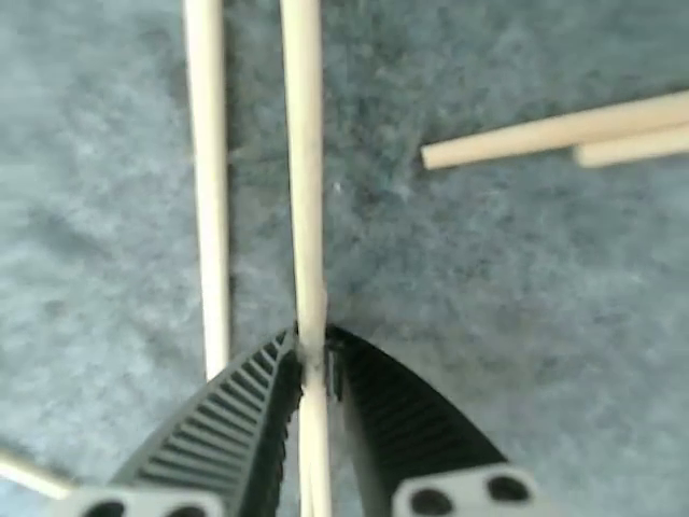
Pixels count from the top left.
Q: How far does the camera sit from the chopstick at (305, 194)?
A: Maybe 0.104m.
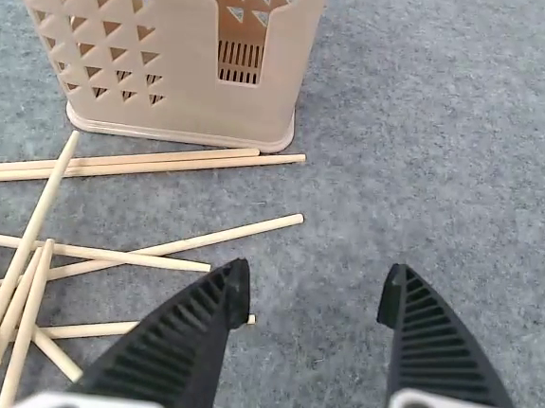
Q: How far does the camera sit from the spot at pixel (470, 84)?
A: Maybe 0.334m.
